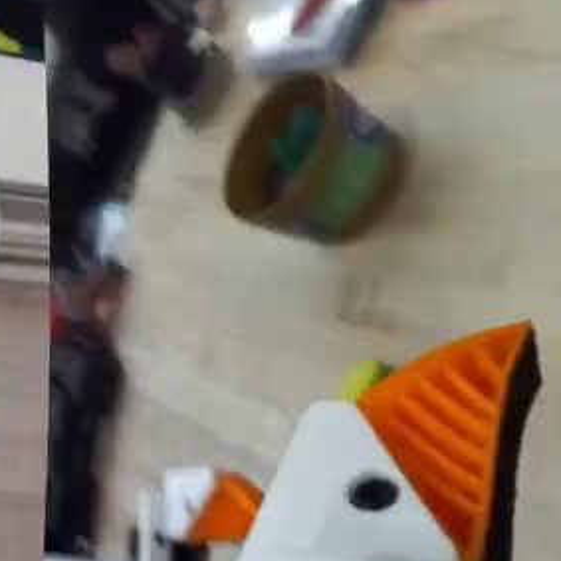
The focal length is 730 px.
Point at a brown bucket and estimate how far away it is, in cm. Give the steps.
Pixel: (339, 199)
Opposite edges: (246, 121), (375, 209)
Apparent span = sqrt((375 - 246)^2 + (209 - 121)^2) = 156 px
Real span ≈ 10.1 cm
Depth = focal length * real span / apparent span = 730 * 10.1 / 156 = 47.3 cm
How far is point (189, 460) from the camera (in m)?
0.452
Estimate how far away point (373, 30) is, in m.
0.480
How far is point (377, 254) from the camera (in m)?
0.439
